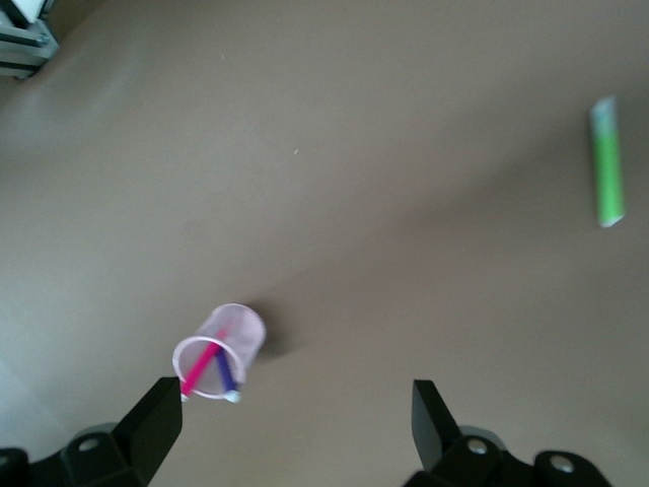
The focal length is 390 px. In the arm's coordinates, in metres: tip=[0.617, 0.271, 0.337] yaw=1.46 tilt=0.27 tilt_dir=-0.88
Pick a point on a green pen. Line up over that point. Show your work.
Green pen: at (602, 114)
Going straight down, the gripper lands at: (367, 209)
Error right in the picture ≈ 0.243 m
Error up in the picture ≈ 0.110 m
Picture right, in the arm's axes = (cos(yaw), sin(yaw)) = (cos(1.46), sin(1.46)) = (0.111, 0.994)
Picture up, in the arm's axes = (-sin(yaw), cos(yaw)) = (-0.994, 0.111)
Move = error right * picture right + error up * picture up = 0.243 * (0.111, 0.994) + 0.110 * (-0.994, 0.111) = (-0.082, 0.254) m
New position = tip + move = (0.617, 0.271) + (-0.082, 0.254) = (0.535, 0.525) m
Length of the move = sqrt((-0.082)^2 + 0.254^2) = 0.267 m
Already lined up (within 0.02 m)? 0.267 >= 0.02, so no
